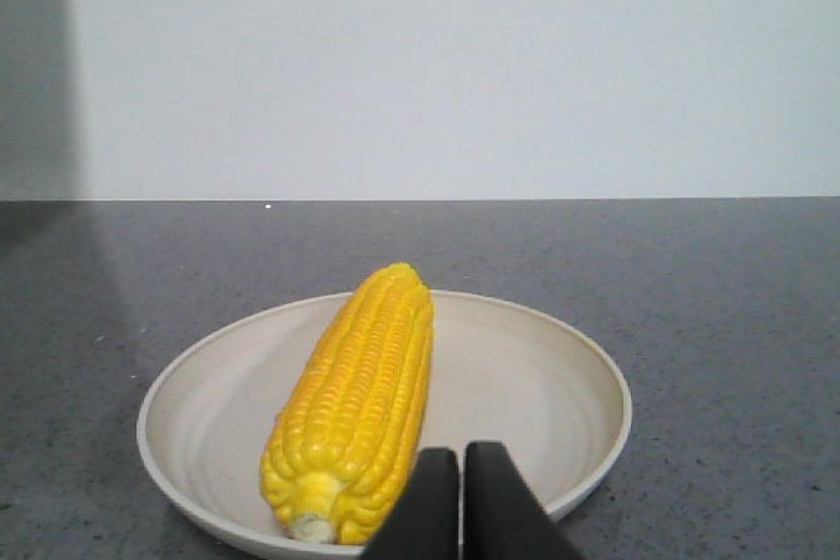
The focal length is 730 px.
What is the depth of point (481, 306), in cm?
37.1
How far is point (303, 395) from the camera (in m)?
0.255
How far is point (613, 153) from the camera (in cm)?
63.7
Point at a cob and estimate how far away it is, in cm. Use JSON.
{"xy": [337, 458], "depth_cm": 23.0}
